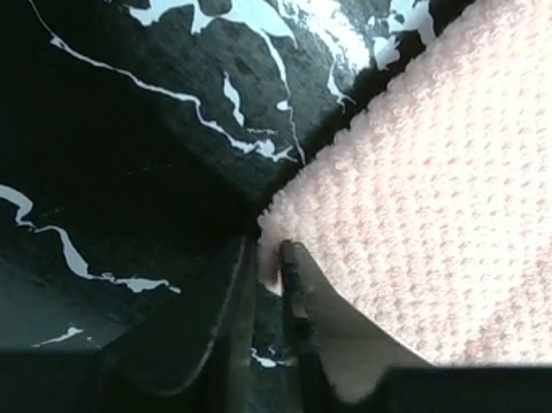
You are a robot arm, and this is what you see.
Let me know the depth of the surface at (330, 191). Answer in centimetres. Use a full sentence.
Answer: Looking through the camera, the surface at (330, 191) is about 14.7 centimetres away.
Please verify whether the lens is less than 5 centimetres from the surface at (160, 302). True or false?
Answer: False.
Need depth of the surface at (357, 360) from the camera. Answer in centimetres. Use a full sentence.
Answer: Along the camera's viewing axis, the surface at (357, 360) is 7.7 centimetres out.
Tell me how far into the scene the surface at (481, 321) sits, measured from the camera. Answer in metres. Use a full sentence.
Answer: Looking through the camera, the surface at (481, 321) is about 0.179 metres away.
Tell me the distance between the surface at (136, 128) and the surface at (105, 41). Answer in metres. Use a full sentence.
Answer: Measured in 3D, the distance from the surface at (136, 128) to the surface at (105, 41) is 0.019 metres.
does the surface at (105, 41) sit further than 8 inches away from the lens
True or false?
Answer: False.
